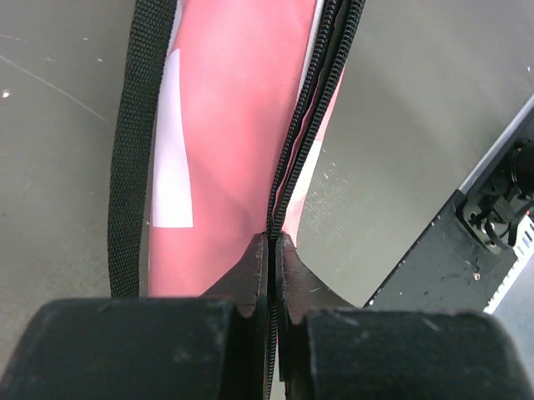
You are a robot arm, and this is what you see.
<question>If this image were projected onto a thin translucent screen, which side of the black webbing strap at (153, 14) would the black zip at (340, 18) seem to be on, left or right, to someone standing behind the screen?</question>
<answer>left</answer>
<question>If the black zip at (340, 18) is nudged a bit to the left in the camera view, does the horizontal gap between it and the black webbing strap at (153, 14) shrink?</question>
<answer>yes</answer>
